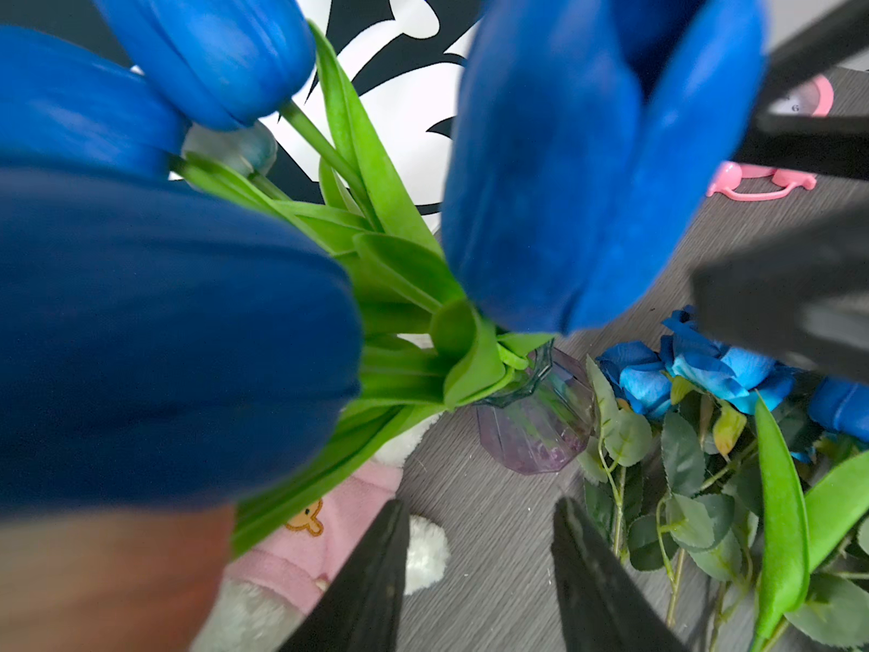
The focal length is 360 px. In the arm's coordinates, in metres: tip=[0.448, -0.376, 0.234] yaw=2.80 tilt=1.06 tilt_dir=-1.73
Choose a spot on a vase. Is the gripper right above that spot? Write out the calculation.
Vase: pixel (556, 428)
Spot straight below the gripper: (565, 544)
Error right in the image ≈ 0.011 m, after correcting for the viewing angle (in raw pixels, the point is left of the landing spot)
Error up in the image ≈ 0.057 m
Image right, in the arm's axes = (cos(yaw), sin(yaw)) = (cos(2.80), sin(2.80)) = (-0.942, 0.335)
Image up, in the arm's axes = (-sin(yaw), cos(yaw)) = (-0.335, -0.942)
Move = error right · image right + error up · image up = 0.011 · (-0.942, 0.335) + 0.057 · (-0.335, -0.942) = (-0.029, -0.050) m
Goal = tip + move = (0.448, -0.376) + (-0.029, -0.050) = (0.419, -0.426) m
Distance to move = √((-0.029)² + (-0.050)²) = 0.058 m
Lined up (within 0.02 m)? 0.058 ≥ 0.02, so no
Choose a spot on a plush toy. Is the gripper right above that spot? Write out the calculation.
Plush toy: pixel (277, 580)
Spot straight below the gripper: (565, 544)
Error right in the image ≈ -0.182 m
Error up in the image ≈ -0.019 m
Image right, in the arm's axes = (cos(yaw), sin(yaw)) = (cos(2.80), sin(2.80)) = (-0.942, 0.335)
Image up, in the arm's axes = (-sin(yaw), cos(yaw)) = (-0.335, -0.942)
Move = error right · image right + error up · image up = -0.182 · (-0.942, 0.335) + (-0.019) · (-0.335, -0.942) = (0.178, -0.043) m
Goal = tip + move = (0.448, -0.376) + (0.178, -0.043) = (0.626, -0.419) m
Distance to move = √(0.178² + (-0.043)²) = 0.183 m
Lined up (within 0.02 m)? 0.183 ≥ 0.02, so no
